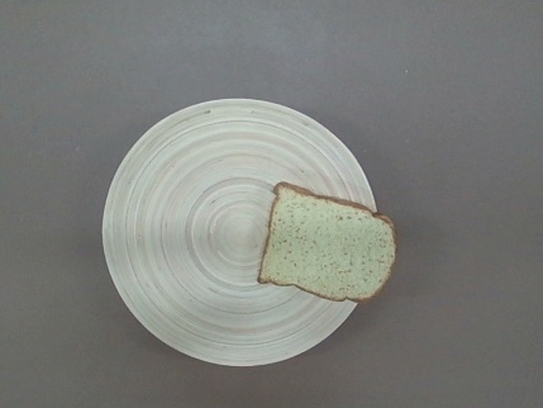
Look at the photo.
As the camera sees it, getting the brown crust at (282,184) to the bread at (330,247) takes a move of 2 inches right, 3 inches down and 0 inches back.
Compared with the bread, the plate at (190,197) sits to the left in the photo.
